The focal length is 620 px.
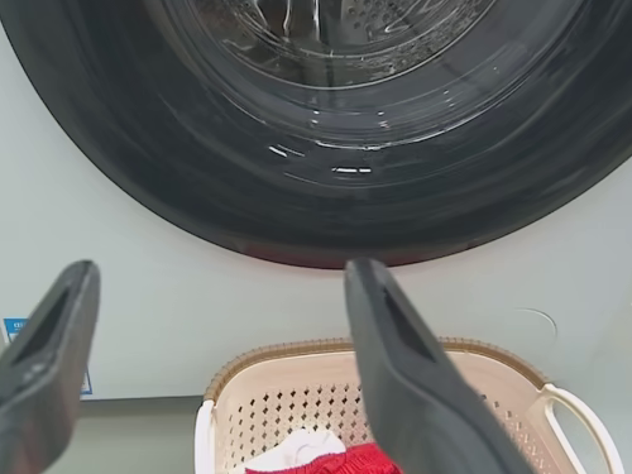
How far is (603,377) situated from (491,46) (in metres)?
0.500

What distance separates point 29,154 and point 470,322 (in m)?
0.432

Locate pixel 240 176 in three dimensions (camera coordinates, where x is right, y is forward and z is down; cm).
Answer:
(-5.6, 46.2, -4.5)

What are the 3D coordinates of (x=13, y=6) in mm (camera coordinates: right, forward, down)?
(-192, 373, -148)

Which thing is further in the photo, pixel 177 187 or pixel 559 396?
pixel 559 396

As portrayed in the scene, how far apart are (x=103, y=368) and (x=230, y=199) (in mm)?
247

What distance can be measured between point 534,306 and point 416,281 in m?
0.132

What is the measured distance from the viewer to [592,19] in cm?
47.3

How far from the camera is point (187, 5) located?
0.425 meters

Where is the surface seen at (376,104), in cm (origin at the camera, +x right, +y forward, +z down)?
(4.6, 49.8, -10.3)

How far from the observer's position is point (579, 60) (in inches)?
19.03

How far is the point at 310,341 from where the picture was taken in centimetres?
53.4

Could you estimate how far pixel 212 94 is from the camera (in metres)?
0.447

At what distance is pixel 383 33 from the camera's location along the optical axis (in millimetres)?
497

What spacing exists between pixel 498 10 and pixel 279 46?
169 mm

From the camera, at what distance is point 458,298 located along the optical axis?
0.599m

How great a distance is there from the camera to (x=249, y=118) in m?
0.462

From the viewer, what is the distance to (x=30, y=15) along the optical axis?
0.377 meters

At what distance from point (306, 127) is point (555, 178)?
19.5 cm
